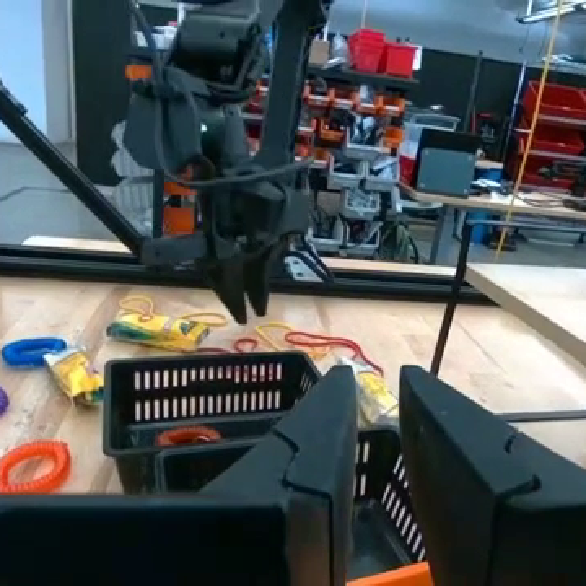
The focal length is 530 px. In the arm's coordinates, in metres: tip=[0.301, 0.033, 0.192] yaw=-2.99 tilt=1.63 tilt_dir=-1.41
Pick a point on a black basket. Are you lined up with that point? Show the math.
Black basket: at (209, 399)
Where the gripper would land if lowered straight down: below the picture
Offset right in the picture ≈ -0.090 m
Offset up in the picture ≈ 0.275 m
Picture right, in the arm's axes = (cos(yaw), sin(yaw)) = (cos(-2.99), sin(-2.99)) = (-0.989, -0.151)
Picture up, in the arm's axes = (-sin(yaw), cos(yaw)) = (0.151, -0.989)
Move = offset right · picture right + offset up · picture up = -0.090 · (-0.989, -0.151) + 0.275 · (0.151, -0.989) = (0.131, -0.258) m
New position = tip + move = (0.301, 0.033) + (0.131, -0.258) = (0.432, -0.225) m
Length of the move = √(0.131² + (-0.258)²) = 0.289 m
Lined up (within 0.02 m)? 0.289 ≥ 0.02, so no
